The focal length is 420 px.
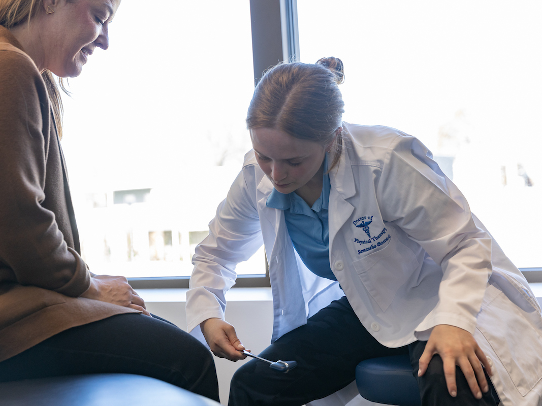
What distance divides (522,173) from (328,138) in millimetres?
898

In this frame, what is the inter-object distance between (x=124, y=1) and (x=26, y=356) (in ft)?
5.56

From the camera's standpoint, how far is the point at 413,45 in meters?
1.56

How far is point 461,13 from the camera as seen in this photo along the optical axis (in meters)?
1.52

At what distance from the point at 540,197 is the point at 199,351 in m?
1.31

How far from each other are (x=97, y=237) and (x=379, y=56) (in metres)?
1.48

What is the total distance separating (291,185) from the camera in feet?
3.35

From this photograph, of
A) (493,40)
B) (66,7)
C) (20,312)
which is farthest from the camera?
(493,40)

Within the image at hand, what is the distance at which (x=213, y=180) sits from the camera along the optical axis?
181cm

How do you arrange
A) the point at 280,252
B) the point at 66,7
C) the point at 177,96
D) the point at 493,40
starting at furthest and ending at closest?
1. the point at 177,96
2. the point at 493,40
3. the point at 280,252
4. the point at 66,7

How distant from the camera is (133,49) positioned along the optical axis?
1.88 metres

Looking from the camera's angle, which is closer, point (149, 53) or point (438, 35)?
point (438, 35)

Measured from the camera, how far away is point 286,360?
3.41ft

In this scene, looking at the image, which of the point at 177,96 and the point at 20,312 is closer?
the point at 20,312

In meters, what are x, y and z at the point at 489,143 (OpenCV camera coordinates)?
(0.79, -0.21, 1.51)

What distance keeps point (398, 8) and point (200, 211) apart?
113 cm

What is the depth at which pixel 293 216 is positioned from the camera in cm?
114

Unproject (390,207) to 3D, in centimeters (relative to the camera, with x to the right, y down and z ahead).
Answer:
(29, 1, 100)

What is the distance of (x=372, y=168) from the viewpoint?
1011 mm

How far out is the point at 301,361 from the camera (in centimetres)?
104

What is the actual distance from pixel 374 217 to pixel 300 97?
0.34 metres

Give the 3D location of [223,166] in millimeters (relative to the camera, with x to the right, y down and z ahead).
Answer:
(-204, -157, 1788)

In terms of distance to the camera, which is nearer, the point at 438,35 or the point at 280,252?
the point at 280,252
